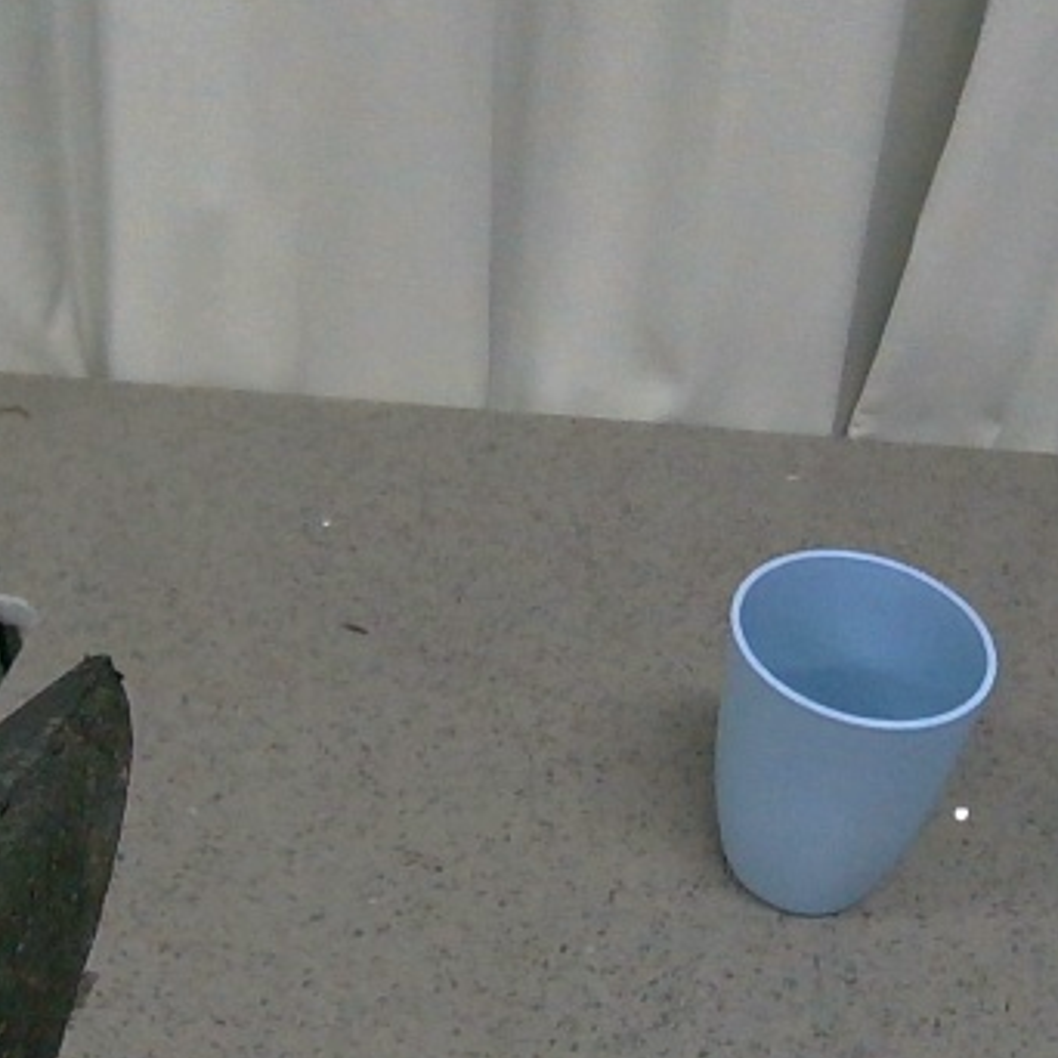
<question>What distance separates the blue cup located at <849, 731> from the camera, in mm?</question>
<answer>roughly 341 millimeters</answer>
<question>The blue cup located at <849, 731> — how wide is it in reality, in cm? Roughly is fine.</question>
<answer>roughly 7 centimeters</answer>
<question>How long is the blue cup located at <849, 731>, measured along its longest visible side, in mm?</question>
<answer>roughly 118 millimeters</answer>
